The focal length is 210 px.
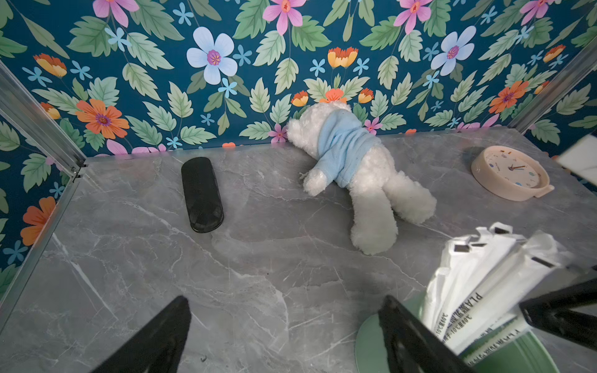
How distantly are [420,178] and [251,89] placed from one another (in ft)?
1.38

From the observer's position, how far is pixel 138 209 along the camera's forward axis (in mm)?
383

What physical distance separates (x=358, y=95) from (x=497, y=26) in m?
0.29

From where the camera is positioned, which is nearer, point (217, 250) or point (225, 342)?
point (225, 342)

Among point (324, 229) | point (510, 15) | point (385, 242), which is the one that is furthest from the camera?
point (510, 15)

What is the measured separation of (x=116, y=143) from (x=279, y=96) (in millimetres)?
373

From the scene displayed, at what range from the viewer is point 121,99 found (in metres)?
0.39

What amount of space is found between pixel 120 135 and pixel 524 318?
2.137 feet

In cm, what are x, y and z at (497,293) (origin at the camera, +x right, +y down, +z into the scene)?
(15.0, 7.6, 16.5)

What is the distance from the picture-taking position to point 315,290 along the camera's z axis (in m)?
0.33

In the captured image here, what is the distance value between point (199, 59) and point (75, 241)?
36.8 centimetres

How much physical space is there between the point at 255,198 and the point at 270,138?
0.17m

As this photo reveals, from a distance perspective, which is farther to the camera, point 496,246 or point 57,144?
point 57,144

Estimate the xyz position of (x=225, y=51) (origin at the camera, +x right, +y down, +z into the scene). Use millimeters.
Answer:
(-133, -227, 371)

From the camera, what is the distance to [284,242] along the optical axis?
37.1cm

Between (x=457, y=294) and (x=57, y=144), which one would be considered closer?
(x=457, y=294)

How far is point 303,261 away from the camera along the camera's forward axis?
355mm

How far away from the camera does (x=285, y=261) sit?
13.82 inches

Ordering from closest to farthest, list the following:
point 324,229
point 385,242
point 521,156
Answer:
1. point 385,242
2. point 324,229
3. point 521,156

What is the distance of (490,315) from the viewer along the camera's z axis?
171 mm

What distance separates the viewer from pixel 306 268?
0.35 meters

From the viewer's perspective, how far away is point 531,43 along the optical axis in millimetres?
489

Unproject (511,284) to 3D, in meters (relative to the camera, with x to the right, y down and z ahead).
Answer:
(0.155, 0.067, 0.160)
